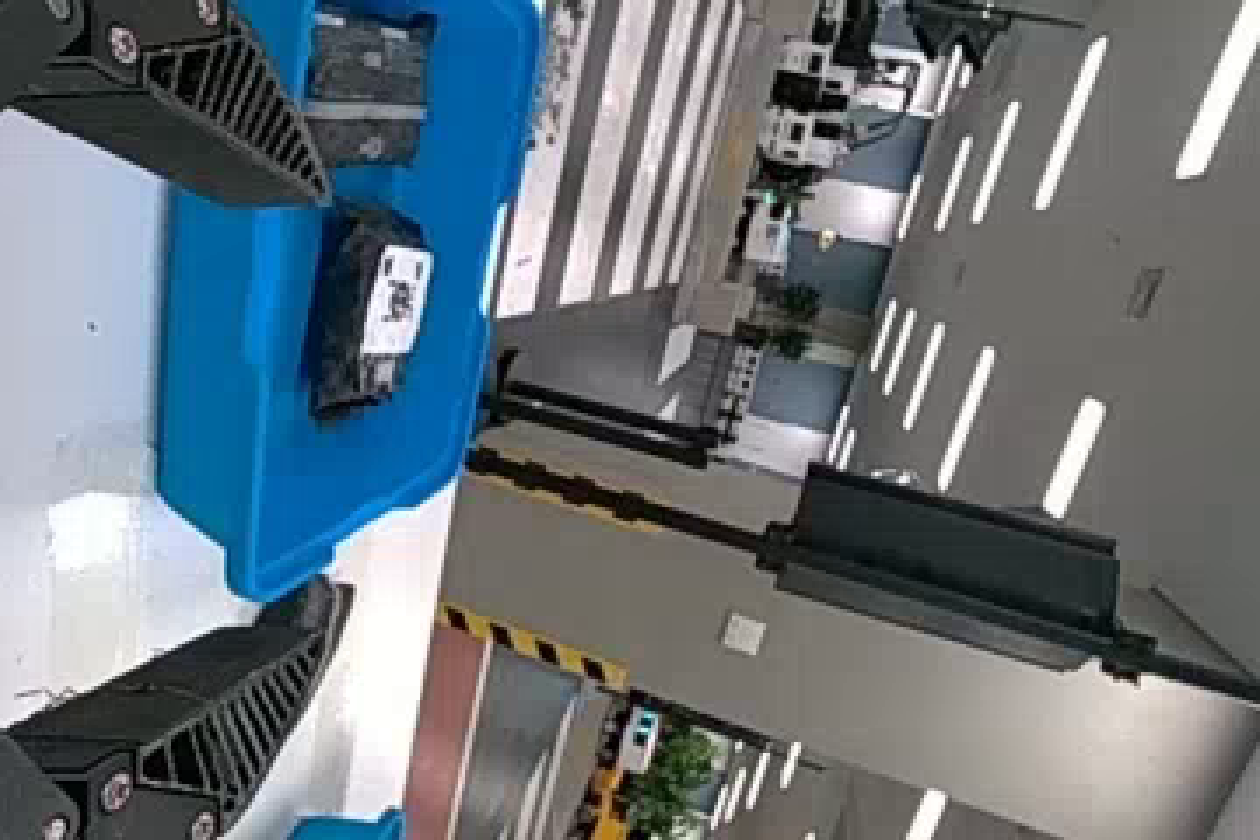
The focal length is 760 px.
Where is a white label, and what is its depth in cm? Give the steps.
Location: (397, 299)
Edge pixels: (386, 355), (409, 249)
Span in the image = sqrt((409 - 386)**2 + (355 - 249)**2) = 108 px
Real span ~ 6.7 cm
Depth = focal length * real span / span in the image = 760 * 6.7 / 108 = 47.1 cm
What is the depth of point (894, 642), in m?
2.51
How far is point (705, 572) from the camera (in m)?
2.64
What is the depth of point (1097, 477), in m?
3.82
